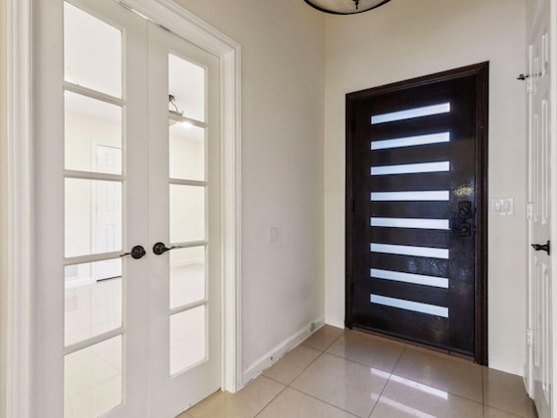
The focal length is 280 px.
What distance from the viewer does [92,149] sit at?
1.27 metres

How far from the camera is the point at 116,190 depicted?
1355 millimetres

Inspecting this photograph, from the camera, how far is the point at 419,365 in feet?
6.83

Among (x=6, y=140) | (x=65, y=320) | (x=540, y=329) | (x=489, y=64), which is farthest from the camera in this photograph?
(x=489, y=64)

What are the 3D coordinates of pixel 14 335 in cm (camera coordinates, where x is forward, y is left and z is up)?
(99, 91, -44)

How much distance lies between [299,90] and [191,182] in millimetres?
1341

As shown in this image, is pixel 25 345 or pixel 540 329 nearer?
pixel 25 345

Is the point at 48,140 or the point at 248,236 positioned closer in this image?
the point at 48,140

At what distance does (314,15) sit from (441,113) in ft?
4.88

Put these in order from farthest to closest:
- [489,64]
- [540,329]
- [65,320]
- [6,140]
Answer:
[489,64], [540,329], [65,320], [6,140]

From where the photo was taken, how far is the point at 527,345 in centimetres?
182

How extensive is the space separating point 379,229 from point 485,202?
0.81 m

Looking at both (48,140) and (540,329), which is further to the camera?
(540,329)

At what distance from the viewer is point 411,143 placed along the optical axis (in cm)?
236

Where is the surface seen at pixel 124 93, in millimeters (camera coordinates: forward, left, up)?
(1362, 736, 554)

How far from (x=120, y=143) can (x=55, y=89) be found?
307 mm

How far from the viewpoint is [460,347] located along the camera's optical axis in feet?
7.12

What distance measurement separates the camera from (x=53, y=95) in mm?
1139

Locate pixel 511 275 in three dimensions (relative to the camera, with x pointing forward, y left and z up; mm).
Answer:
(1985, -1666, -476)

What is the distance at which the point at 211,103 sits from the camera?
70.0 inches

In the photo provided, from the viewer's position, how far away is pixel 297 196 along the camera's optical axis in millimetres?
2412

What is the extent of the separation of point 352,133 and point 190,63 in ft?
5.19

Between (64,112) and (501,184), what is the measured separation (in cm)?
263
